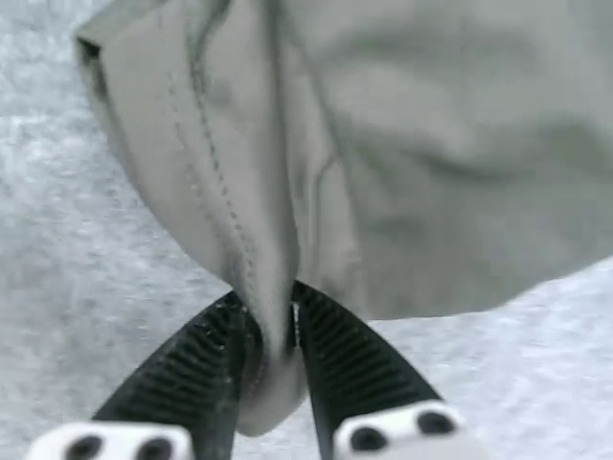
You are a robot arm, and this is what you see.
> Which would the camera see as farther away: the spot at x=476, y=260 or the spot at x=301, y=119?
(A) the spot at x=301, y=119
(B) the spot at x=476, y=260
B
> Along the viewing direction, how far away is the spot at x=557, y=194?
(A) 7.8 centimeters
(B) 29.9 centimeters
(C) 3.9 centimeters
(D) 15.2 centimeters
D
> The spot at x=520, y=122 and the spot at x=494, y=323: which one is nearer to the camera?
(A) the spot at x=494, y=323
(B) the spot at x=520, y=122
B
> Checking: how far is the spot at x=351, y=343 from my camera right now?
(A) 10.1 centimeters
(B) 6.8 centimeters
A
